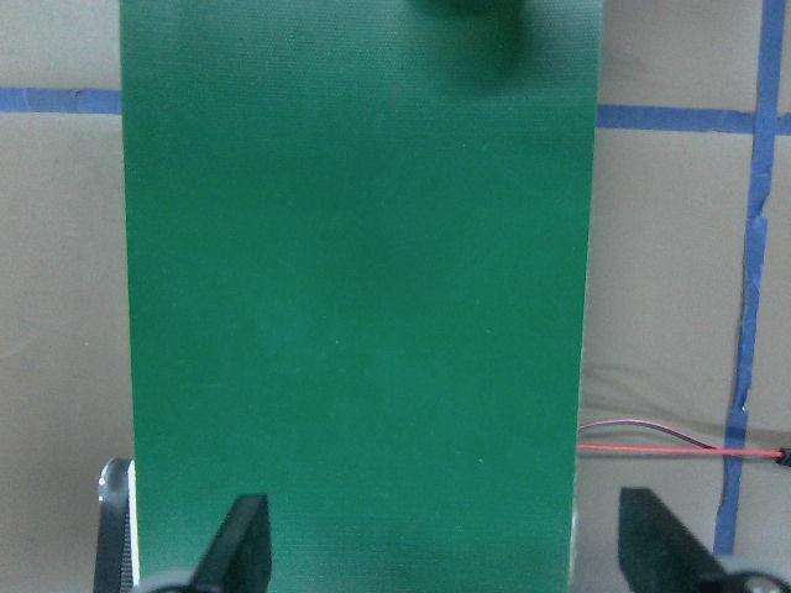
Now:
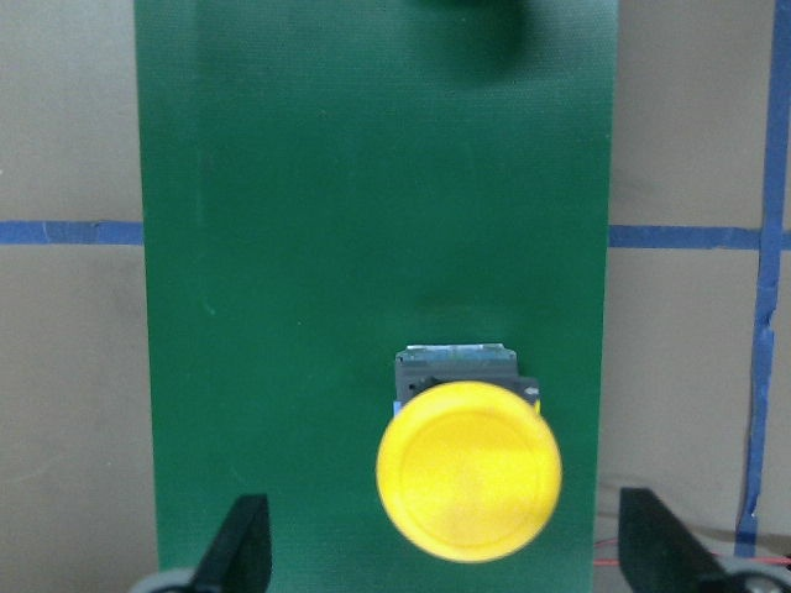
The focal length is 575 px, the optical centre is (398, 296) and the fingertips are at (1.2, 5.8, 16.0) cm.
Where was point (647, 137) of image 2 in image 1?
[642, 15]
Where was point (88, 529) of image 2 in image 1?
[64, 410]
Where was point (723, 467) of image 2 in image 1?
[714, 359]
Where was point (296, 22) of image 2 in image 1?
out of view
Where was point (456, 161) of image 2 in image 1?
out of view
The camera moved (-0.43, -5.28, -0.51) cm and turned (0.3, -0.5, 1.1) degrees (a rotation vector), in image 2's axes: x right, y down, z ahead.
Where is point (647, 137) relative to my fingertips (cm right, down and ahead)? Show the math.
Match in image 1: (642, 15)
Lens distortion: small
Without the rotation = (642, 15) rotated by (-0.3, 0.5, -1.1) degrees = (642, 13)
Disparity in y = 13 - 137 = -124 px
Pixels from centre = 13 - 296 = -283 px
Depth = (focal length * move down - pixels from centre * move ahead) / disparity = (575 * (-5.28) - (-283) * (-0.51)) / (-124) = (-3036 - 144.33) / (-124) = -3180.33 / (-124) = 25.6 cm
Right of the camera = (x - centre x) * depth / focal length = (647 - 398) * 25.6 / 575 = 11.1 cm
Down from the camera = (y - centre y) * depth / focal length = (137 - 296) * 25.6 / 575 = -7.1 cm
Offset = (right, down, depth) - fingertips = (11.1, -7.1, 25.6) - (1.2, 5.8, 16.0) = (9.9, -12.9, 9.6) cm
Would closing now pinch that exact spot? no
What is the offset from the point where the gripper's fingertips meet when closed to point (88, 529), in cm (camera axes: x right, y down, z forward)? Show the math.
Match in image 1: (64, 410)
Lens distortion: small
Without the rotation = (64, 410) rotated by (-0.3, 0.5, -1.1) degrees = (73, 419)
Disparity in y = 419 - 529 = -110 px
Pixels from centre = 419 - 296 = 123 px
Depth = (focal length * move down - pixels from centre * move ahead) / disparity = (575 * (-5.28) - 123 * (-0.51)) / (-110) = (-3036 - (-62.73)) / (-110) = -2973.27 / (-110) = 27.0 cm
Right of the camera = (x - centre x) * depth / focal length = (88 - 398) * 27.0 / 575 = -14.6 cm
Down from the camera = (y - centre y) * depth / focal length = (529 - 296) * 27.0 / 575 = 10.9 cm
Offset = (right, down, depth) - fingertips = (-14.6, 10.9, 27.0) - (1.2, 5.8, 16.0) = (-15.8, 5.1, 11.0) cm
Would closing now pinch that exact spot? no
